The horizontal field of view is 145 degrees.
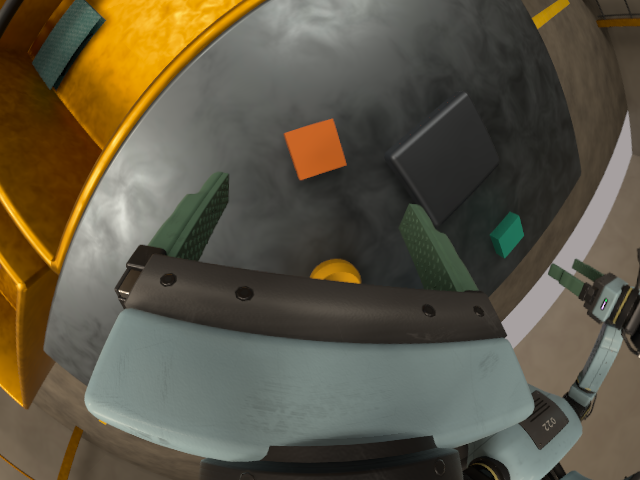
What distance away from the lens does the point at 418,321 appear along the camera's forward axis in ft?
0.204

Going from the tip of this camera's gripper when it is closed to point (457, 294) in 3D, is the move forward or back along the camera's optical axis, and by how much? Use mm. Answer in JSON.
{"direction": "back", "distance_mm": 78}

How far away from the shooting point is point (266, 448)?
0.106ft

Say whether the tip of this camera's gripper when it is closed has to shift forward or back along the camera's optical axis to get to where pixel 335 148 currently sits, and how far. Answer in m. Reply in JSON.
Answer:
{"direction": "forward", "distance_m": 0.092}

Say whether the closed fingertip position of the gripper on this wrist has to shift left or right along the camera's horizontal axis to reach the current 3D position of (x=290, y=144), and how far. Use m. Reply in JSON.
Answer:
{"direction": "left", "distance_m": 0.029}

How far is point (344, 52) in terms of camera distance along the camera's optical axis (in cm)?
22.3

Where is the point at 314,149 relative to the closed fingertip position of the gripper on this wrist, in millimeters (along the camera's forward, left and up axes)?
(88, 5, 66)

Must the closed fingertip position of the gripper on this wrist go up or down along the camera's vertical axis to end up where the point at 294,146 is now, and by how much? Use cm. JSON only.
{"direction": "up", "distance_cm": 6.7}

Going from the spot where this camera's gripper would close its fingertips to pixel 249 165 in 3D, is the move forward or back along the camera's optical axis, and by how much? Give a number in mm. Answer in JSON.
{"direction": "forward", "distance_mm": 103}

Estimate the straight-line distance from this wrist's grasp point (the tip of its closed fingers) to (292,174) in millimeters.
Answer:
128

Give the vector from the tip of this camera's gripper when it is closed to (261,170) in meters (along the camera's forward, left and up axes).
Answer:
(0.107, 0.062, 0.050)

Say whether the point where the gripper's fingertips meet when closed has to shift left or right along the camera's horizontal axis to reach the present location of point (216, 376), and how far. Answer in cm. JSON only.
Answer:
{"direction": "left", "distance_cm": 2.0}

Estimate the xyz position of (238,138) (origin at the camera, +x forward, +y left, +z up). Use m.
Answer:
(0.241, 0.085, 0.106)

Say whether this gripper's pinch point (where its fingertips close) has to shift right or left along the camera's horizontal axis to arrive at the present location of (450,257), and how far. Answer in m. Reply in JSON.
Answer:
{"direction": "right", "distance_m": 0.063}

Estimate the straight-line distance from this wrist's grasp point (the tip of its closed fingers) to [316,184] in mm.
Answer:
130

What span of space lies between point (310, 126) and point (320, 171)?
47 millimetres

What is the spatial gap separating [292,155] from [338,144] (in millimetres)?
47

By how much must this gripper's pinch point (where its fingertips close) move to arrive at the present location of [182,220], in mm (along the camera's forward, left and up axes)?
(-56, 57, -15)

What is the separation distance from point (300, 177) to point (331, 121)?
65mm

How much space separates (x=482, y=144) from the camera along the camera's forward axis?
27.1cm
